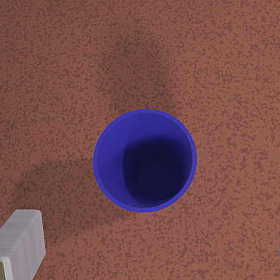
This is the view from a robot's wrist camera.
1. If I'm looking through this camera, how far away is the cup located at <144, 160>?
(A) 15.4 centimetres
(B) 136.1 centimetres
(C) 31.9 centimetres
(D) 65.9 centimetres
(C)
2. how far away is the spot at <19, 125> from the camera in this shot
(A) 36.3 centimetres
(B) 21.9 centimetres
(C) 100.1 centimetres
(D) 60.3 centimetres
(A)
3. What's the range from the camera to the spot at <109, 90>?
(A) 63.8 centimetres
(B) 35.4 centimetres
(B)
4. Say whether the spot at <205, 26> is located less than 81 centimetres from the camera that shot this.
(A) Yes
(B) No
(A)
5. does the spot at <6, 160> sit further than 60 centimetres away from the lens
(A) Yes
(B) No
(B)
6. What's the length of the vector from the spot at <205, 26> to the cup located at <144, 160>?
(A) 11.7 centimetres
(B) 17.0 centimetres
(B)
